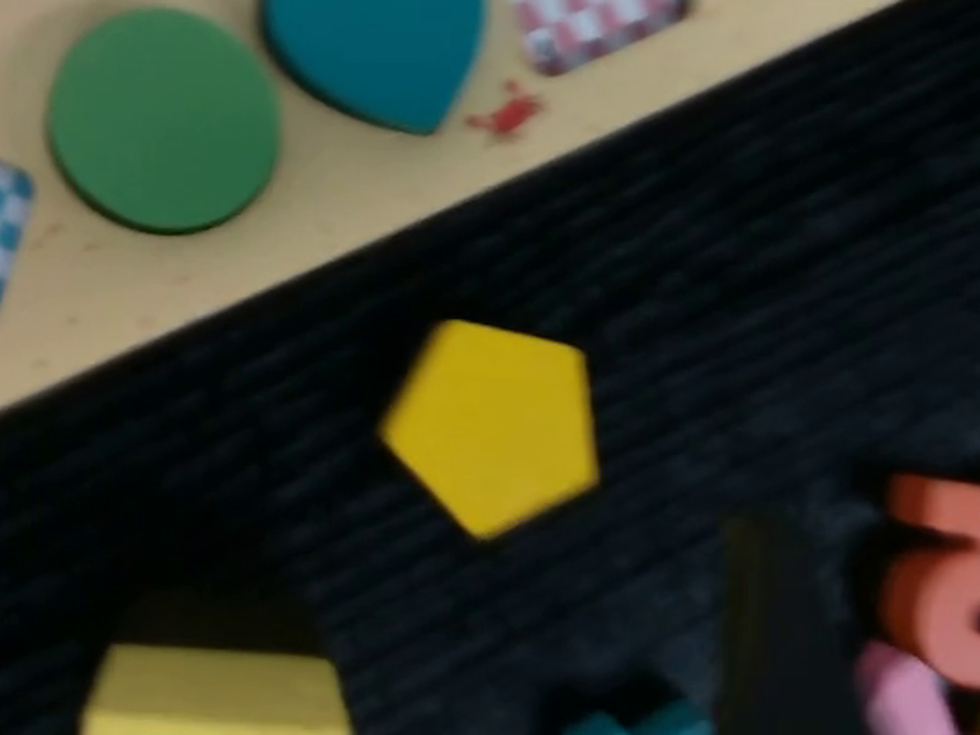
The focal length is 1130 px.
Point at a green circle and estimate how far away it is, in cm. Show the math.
Pixel: (162, 121)
Edge pixels: (164, 8), (164, 232)
Size in the image = 232 - 8 = 224 px
True size ≈ 3.5 cm
Depth = focal length × true size / size in the image = 1130 × 3.5 / 224 = 17.7 cm
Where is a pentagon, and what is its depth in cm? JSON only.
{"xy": [490, 427], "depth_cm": 18.5}
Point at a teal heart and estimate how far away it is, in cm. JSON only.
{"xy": [377, 19], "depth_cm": 18.5}
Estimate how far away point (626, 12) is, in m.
0.208
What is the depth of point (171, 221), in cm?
17.2
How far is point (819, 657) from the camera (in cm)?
8.4
